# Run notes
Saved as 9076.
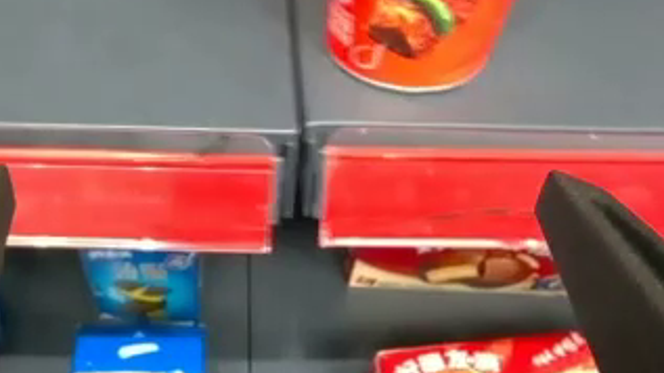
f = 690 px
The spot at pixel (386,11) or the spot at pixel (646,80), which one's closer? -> The spot at pixel (386,11)
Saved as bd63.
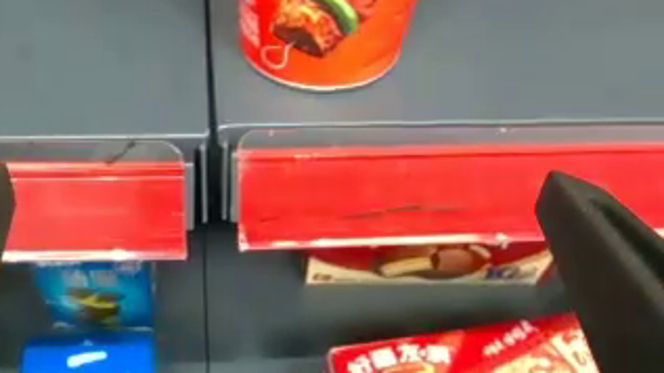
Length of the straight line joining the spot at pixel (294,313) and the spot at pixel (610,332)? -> 562 mm
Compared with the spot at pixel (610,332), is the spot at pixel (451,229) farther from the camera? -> Yes
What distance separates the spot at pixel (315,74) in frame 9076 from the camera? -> 285 mm
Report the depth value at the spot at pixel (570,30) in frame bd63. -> 316 mm
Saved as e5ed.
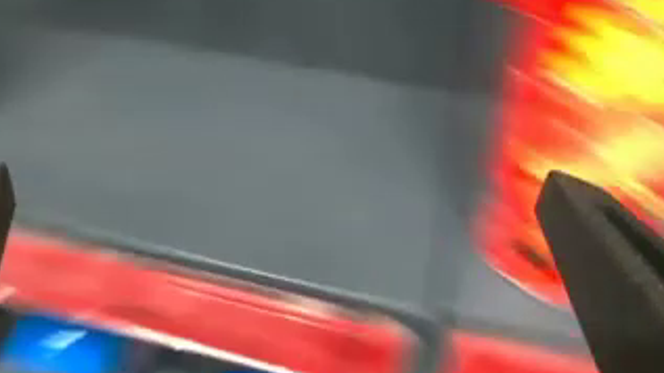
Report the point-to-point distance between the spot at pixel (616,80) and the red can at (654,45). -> 16 mm
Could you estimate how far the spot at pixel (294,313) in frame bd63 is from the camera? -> 656 mm
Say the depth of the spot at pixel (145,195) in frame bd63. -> 249 mm
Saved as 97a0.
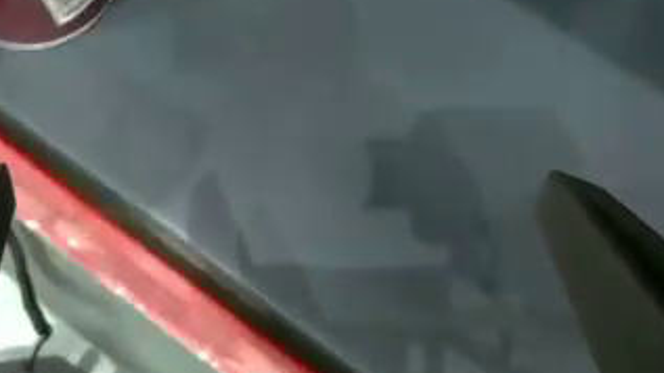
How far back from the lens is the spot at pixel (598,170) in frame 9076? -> 277 mm
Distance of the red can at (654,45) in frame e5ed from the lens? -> 224 mm
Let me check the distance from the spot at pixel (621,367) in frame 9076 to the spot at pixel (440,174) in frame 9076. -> 165 mm
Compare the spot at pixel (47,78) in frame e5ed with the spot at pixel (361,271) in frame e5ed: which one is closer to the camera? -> The spot at pixel (361,271) in frame e5ed
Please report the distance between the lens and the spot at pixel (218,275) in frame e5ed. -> 317 mm
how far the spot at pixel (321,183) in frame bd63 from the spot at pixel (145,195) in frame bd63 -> 66 mm
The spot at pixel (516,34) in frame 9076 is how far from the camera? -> 313 mm
